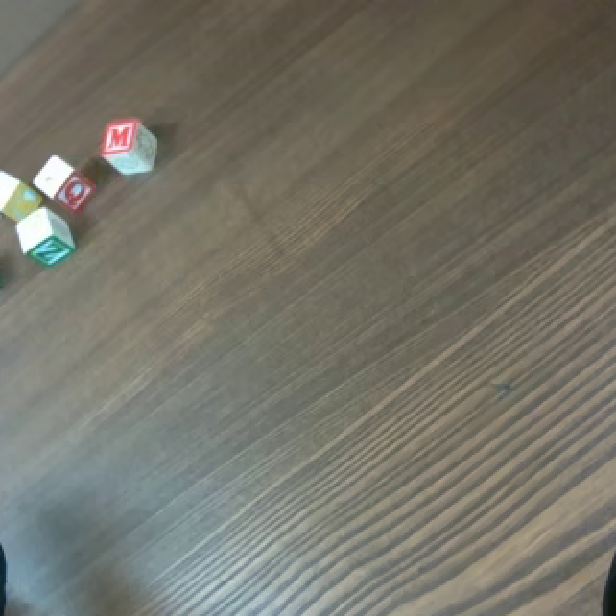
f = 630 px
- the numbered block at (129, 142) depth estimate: 484 millimetres
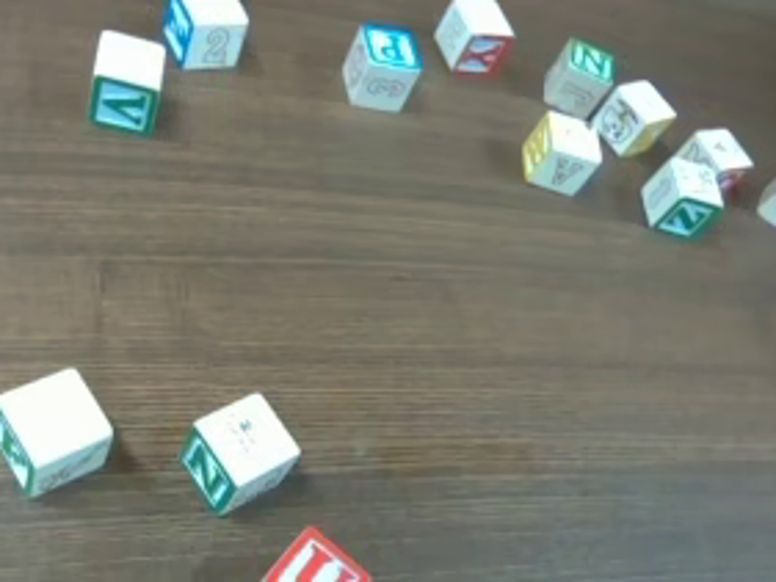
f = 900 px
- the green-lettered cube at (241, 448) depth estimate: 322 millimetres
